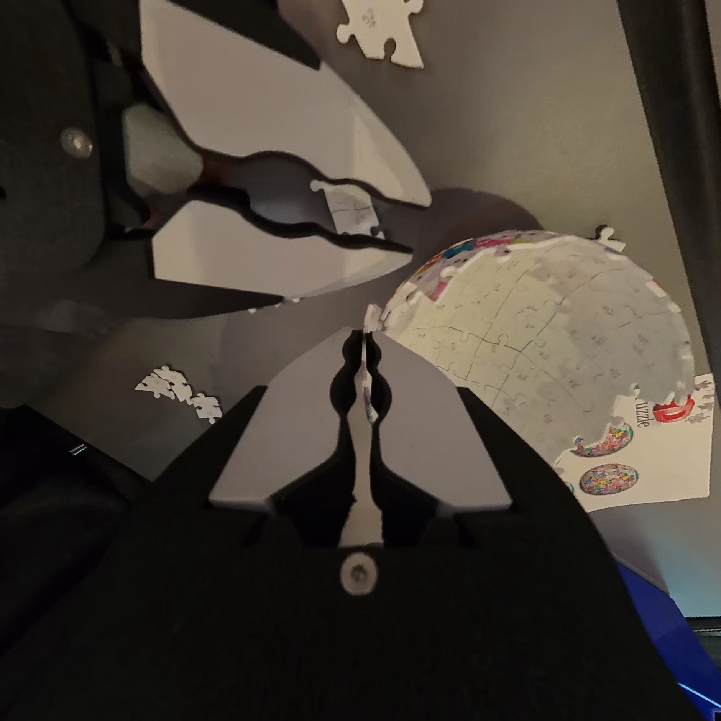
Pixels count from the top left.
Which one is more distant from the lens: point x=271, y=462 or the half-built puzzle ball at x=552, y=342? the half-built puzzle ball at x=552, y=342
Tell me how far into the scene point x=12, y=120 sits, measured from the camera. 2.8 inches
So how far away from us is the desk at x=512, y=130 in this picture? 5.8 inches
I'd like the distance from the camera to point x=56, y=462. 14.9 inches
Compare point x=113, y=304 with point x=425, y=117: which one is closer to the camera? point x=113, y=304
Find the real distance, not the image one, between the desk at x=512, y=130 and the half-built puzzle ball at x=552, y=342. 4.2 inches
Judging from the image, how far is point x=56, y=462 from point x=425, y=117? 20.6 inches
